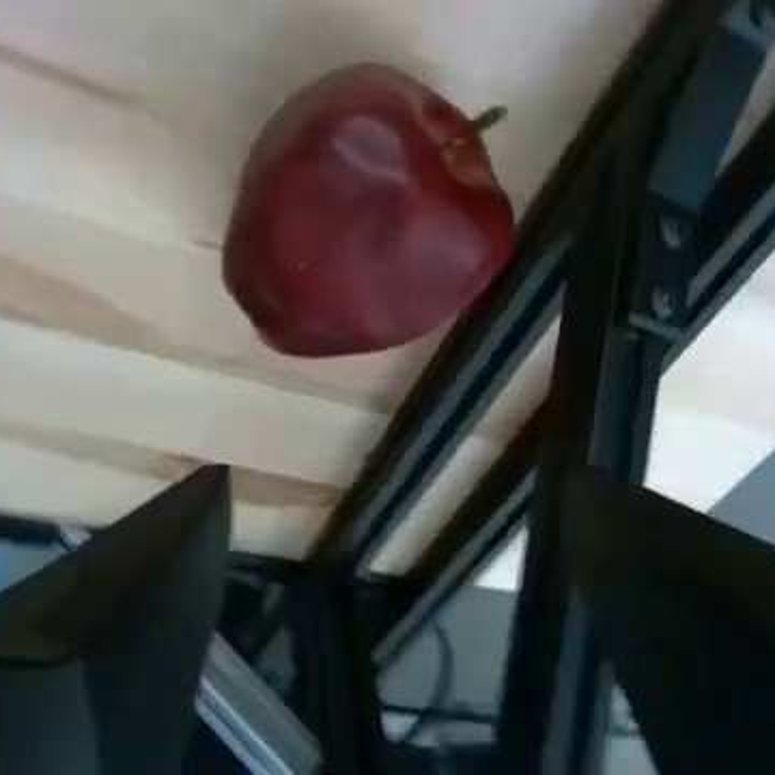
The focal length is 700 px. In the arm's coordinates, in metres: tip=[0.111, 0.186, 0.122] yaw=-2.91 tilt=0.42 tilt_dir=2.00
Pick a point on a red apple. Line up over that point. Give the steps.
Red apple: at (367, 212)
Going straight down, the gripper lands at: (370, 247)
Error right in the image ≈ 0.000 m
Error up in the image ≈ 0.008 m
Image right, in the arm's axes = (cos(yaw), sin(yaw)) = (cos(-2.91), sin(-2.91)) = (-0.973, -0.230)
Image up, in the arm's axes = (-sin(yaw), cos(yaw)) = (0.230, -0.973)
Move = error right · image right + error up · image up = 0.000 · (-0.973, -0.230) + 0.008 · (0.230, -0.973) = (0.002, -0.008) m
Goal = tip + move = (0.111, 0.186) + (0.002, -0.008) = (0.113, 0.178) m
Distance to move = √(0.002² + (-0.008)²) = 0.008 m
Lined up already (within 0.02 m)? 0.008 < 0.02, so yes
